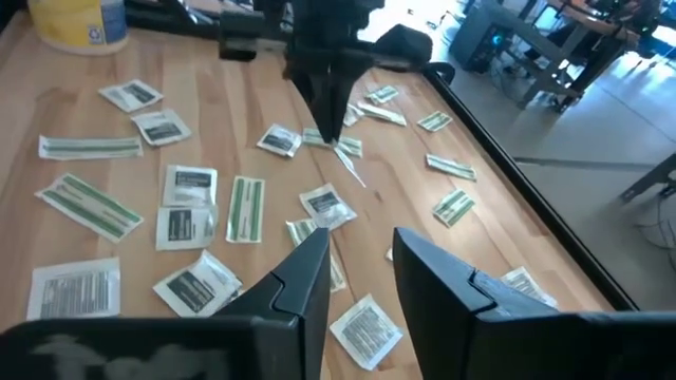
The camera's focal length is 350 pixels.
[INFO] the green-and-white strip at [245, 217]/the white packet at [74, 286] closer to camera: white packet
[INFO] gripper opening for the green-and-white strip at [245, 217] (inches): 1.3
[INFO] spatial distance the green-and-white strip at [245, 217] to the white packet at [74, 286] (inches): 6.0
